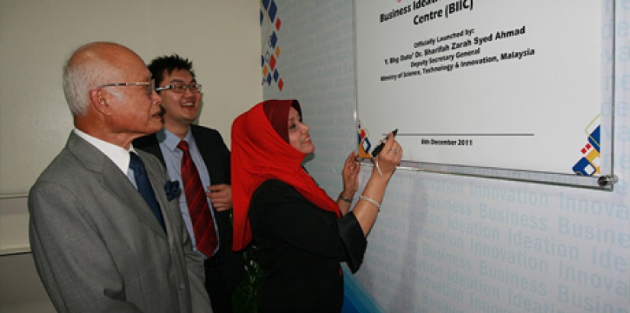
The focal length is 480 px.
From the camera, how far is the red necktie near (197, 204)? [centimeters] Approximately 157.7 cm.
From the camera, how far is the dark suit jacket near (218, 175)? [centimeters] Approximately 169.7 cm.
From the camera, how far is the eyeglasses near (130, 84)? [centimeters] Approximately 104.9 cm.
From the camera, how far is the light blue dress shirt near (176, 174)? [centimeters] Approximately 159.0 cm.
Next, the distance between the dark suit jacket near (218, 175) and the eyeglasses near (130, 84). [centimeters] That's roughly 68.9 cm.
